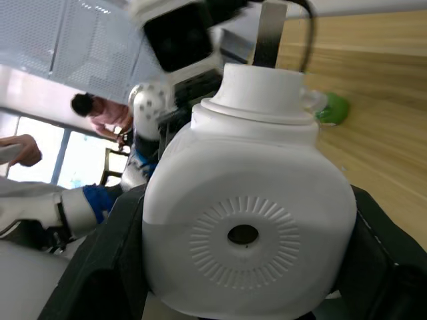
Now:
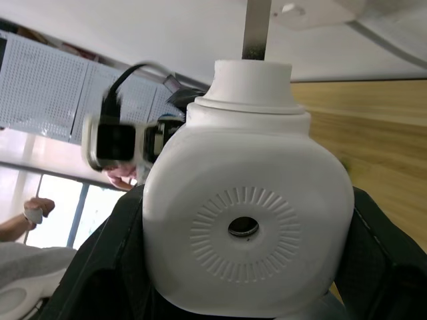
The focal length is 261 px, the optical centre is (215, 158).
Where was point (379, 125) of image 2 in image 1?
[392, 60]
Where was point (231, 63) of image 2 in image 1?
moved
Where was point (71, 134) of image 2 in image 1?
[51, 70]
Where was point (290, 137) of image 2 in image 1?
moved
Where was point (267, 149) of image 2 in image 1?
moved
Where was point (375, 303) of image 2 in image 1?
on the gripper
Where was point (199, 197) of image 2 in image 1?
moved
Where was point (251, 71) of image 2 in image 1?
moved
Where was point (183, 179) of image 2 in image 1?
moved
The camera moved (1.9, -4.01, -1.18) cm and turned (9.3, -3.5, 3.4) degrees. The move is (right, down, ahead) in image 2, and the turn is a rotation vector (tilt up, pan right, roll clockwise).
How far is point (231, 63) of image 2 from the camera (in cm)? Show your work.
Same point in image 1: it moved, so can't triangulate
Estimated depth: about 7.1 cm
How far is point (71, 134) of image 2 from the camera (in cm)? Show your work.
Same point in image 1: (51, 70)
Lens distortion: small
Without the rotation = (51, 70) rotated by (-9.3, 3.5, -3.4) degrees = (75, 126)
Parallax in y = 126 - 134 = -8 px, too small to triangulate
Estimated depth: about 119.8 cm
